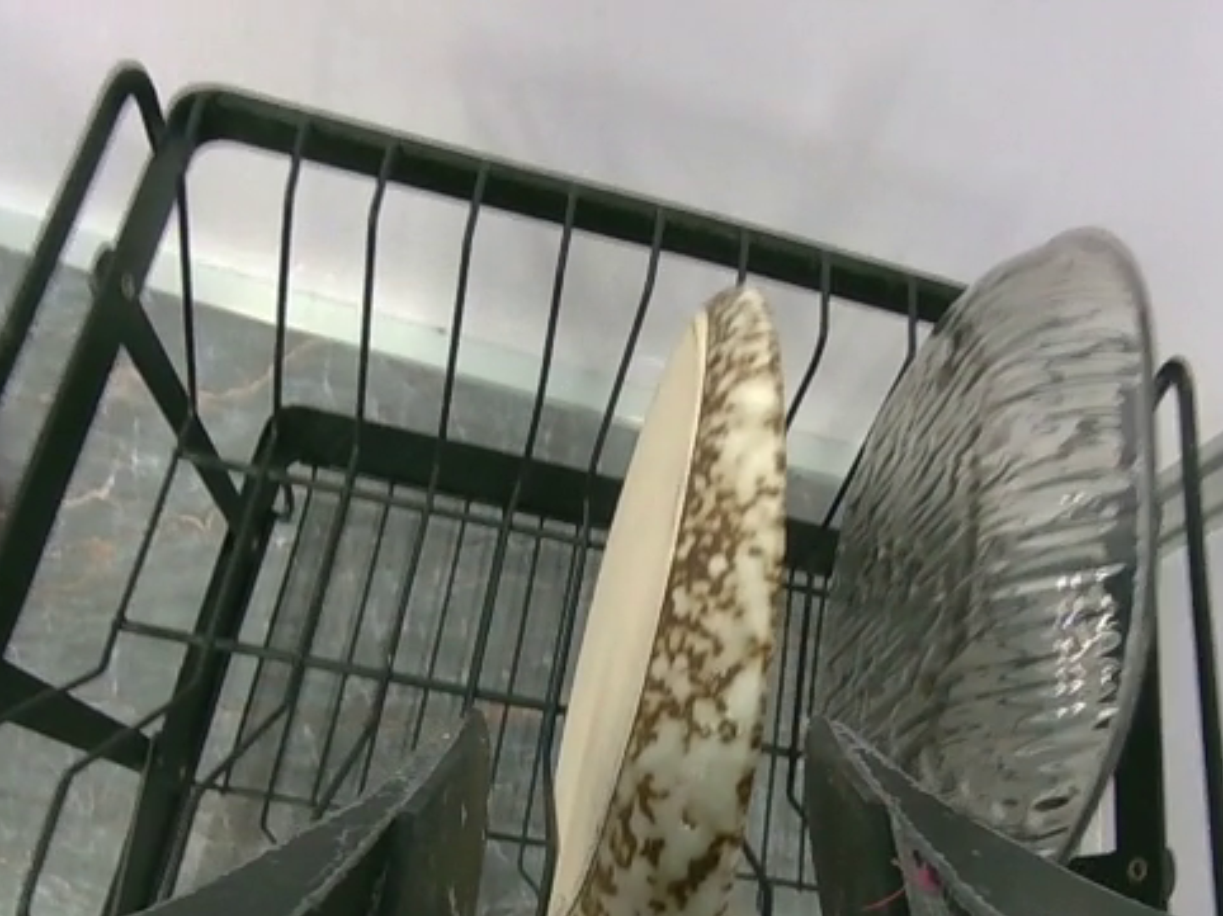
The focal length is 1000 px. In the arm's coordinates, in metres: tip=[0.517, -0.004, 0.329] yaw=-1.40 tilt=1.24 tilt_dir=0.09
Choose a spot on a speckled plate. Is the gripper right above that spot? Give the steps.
Speckled plate: at (668, 696)
Where the gripper would land: (640, 753)
Offset right in the picture ~ 0.004 m
Offset up in the picture ~ 0.009 m
Picture right, in the arm's axes = (cos(yaw), sin(yaw)) = (cos(-1.40), sin(-1.40)) = (0.170, -0.985)
Picture up, in the arm's axes = (-sin(yaw), cos(yaw)) = (0.985, 0.170)
Move = offset right * picture right + offset up * picture up = 0.004 * (0.170, -0.985) + 0.009 * (0.985, 0.170) = (0.010, -0.002) m
Goal = tip + move = (0.517, -0.004) + (0.010, -0.002) = (0.527, -0.006) m
Length of the move = sqrt(0.010**2 + (-0.002)**2) = 0.010 m
Lined up (within 0.02 m)? 0.010 < 0.02, so yes
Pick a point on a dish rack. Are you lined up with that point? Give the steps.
Dish rack: at (392, 567)
Where the gripper would land: (640, 753)
Offset right in the picture ~ -0.059 m
Offset up in the picture ~ 0.152 m
Picture right, in the arm's axes = (cos(yaw), sin(yaw)) = (cos(-1.40), sin(-1.40)) = (0.170, -0.985)
Picture up, in the arm's axes = (-sin(yaw), cos(yaw)) = (0.985, 0.170)
Move = offset right * picture right + offset up * picture up = -0.059 * (0.170, -0.985) + 0.152 * (0.985, 0.170) = (0.140, 0.084) m
Goal = tip + move = (0.517, -0.004) + (0.140, 0.084) = (0.657, 0.080) m
Length of the move = sqrt(0.140**2 + 0.084**2) = 0.163 m
Lined up (within 0.02 m)? 0.163 >= 0.02, so no
